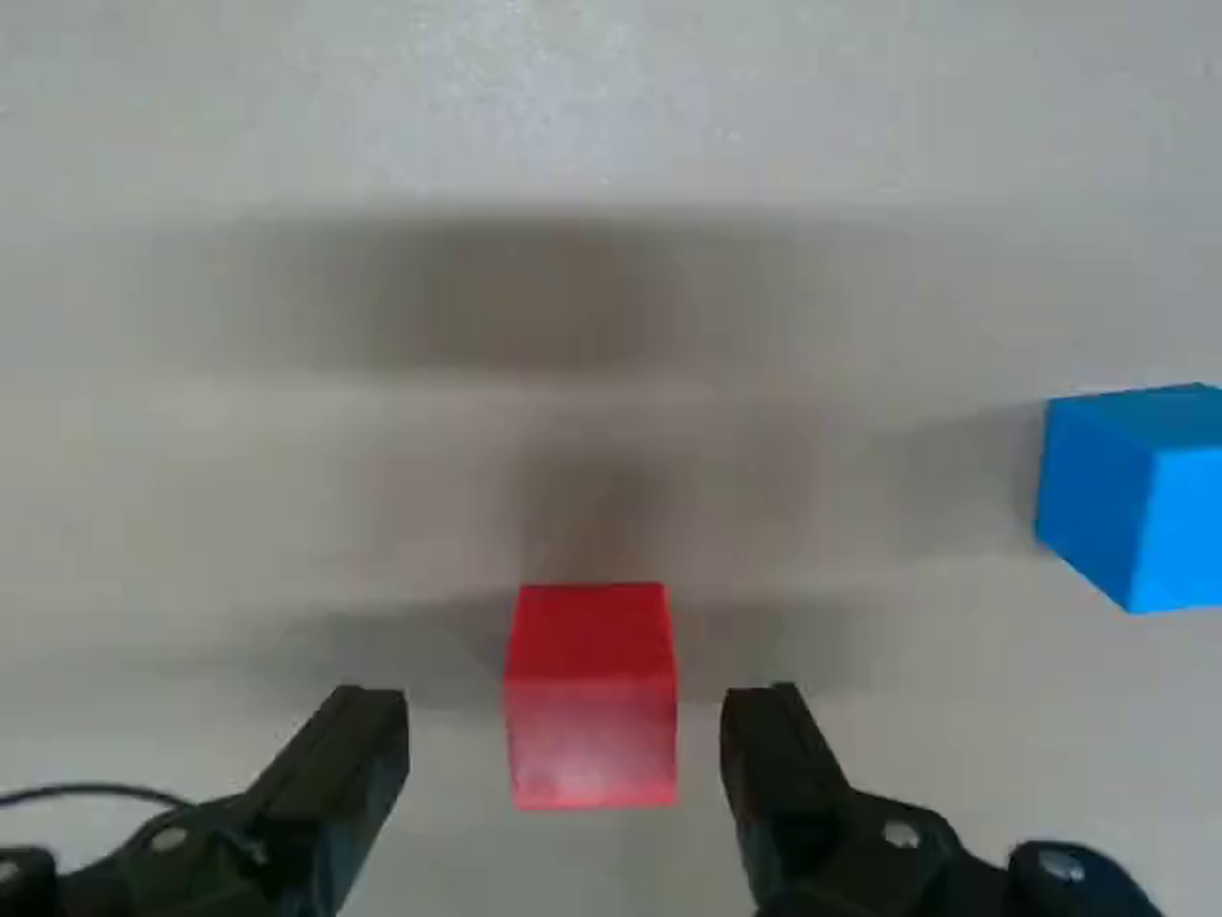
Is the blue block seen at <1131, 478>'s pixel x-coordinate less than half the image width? no
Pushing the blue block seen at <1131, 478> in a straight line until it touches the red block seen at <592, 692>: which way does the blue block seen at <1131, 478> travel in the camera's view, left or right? left
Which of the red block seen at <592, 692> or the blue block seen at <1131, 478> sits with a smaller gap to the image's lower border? the red block
